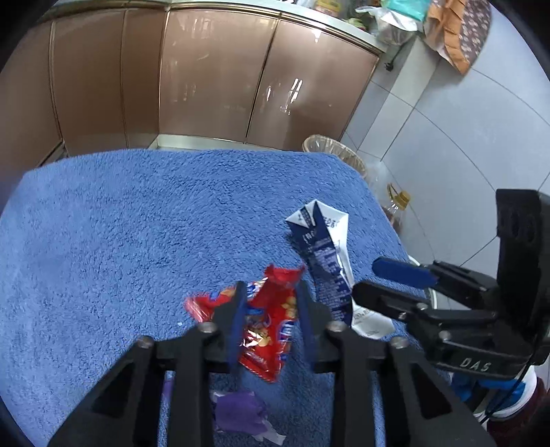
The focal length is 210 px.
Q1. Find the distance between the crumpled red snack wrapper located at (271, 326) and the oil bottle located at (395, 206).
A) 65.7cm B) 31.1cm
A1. A

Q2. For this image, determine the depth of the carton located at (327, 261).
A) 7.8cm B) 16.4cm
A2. B

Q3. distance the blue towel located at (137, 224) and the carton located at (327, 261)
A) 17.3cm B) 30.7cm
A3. A

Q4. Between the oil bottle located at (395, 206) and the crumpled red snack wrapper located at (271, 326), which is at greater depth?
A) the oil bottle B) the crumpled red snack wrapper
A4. A

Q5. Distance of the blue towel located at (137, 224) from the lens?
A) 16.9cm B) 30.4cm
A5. A

